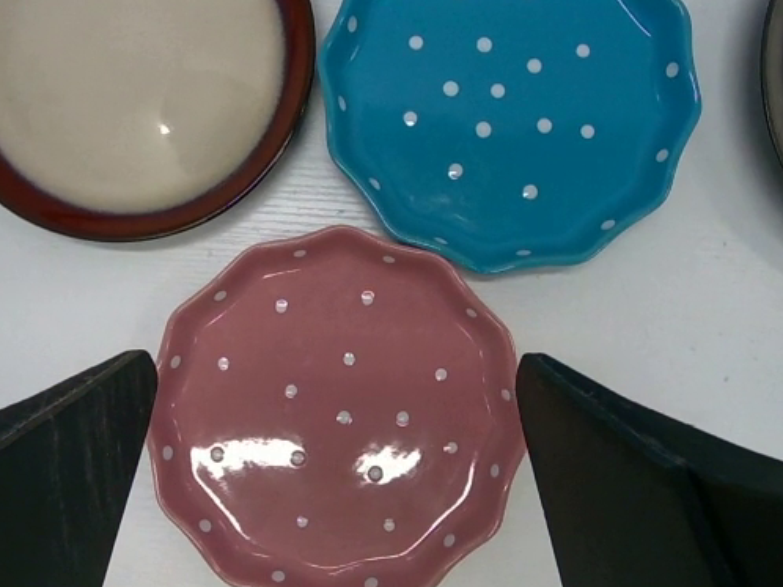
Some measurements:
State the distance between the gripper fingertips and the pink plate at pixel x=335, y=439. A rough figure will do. 194 mm
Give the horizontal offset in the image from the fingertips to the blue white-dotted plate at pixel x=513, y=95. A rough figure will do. 87 mm right
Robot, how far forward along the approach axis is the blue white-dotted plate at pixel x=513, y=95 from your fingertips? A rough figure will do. 210 mm
